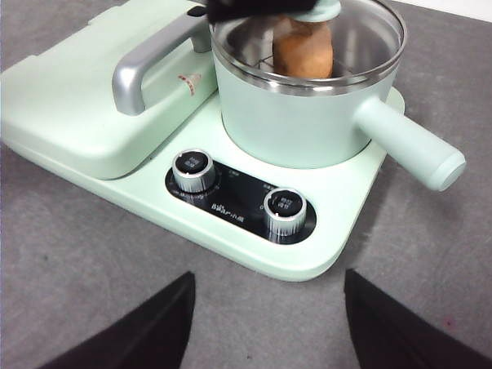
1. How do I reposition the tool tip sideways and up or down so it's aimed at the orange-brown potato located at (303, 51)?
2.9 cm to the right / 7.3 cm up.
2. Please report the left/right offset of the steamer located at (294, 114) from the gripper.
2.0 cm to the right.
3. how far ahead along the gripper direction is the steamer located at (294, 114)
17.9 cm.
